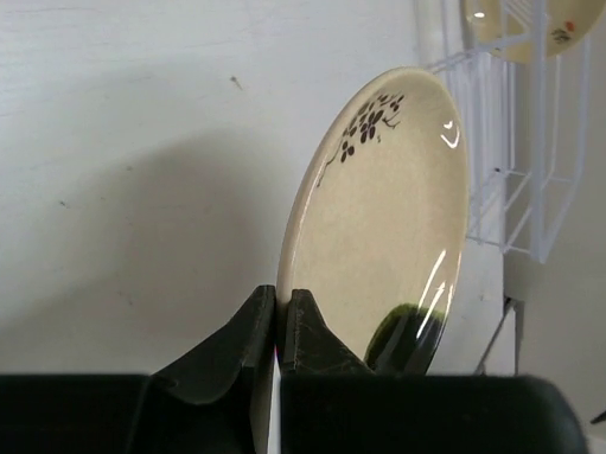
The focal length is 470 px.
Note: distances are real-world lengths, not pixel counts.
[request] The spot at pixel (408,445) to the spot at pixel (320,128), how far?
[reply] 33.6 cm.
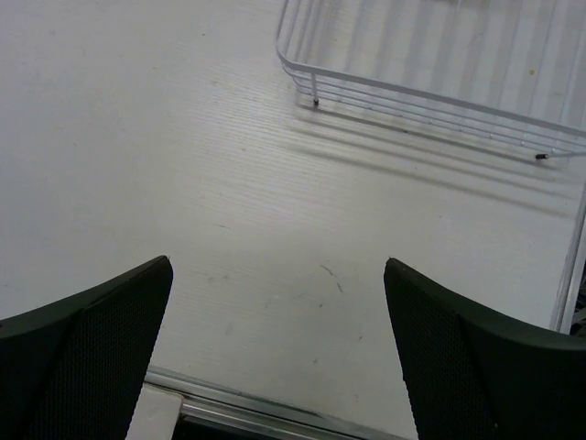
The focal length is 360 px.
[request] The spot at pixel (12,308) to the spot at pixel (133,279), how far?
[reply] 35.6 cm.
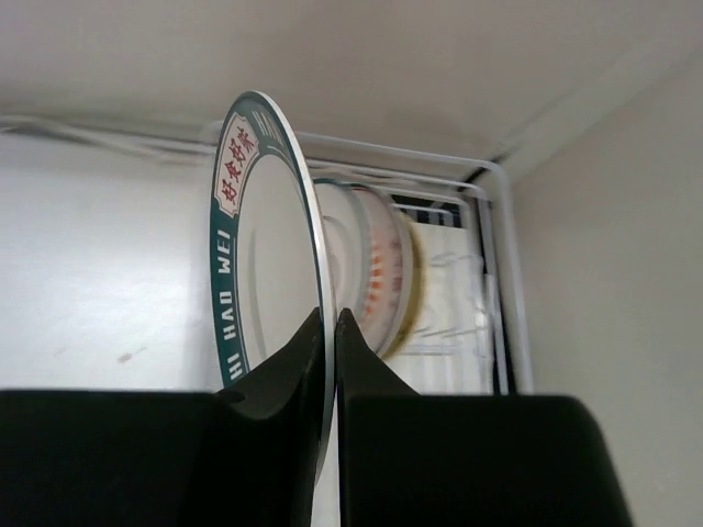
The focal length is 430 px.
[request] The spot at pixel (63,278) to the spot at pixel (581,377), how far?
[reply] 54.3 cm.
